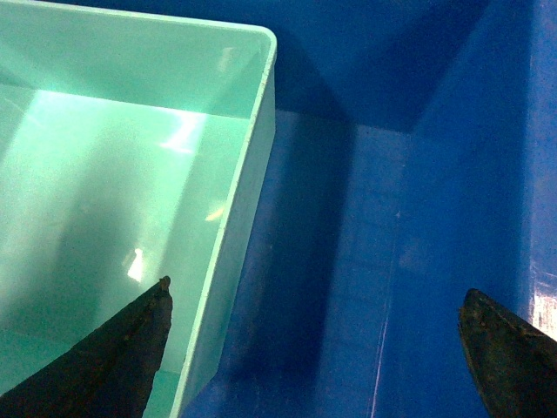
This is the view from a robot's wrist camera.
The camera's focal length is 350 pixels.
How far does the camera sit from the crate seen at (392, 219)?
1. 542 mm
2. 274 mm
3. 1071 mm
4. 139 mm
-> 2. 274 mm
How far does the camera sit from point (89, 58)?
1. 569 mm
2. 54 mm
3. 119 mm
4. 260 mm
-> 4. 260 mm
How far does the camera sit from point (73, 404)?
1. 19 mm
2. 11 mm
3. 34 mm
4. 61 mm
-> 4. 61 mm
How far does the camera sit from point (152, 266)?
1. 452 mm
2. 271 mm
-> 2. 271 mm
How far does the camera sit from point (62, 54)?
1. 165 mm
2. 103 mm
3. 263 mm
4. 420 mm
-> 3. 263 mm
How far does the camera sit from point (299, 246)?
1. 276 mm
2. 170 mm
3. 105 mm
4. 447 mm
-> 1. 276 mm
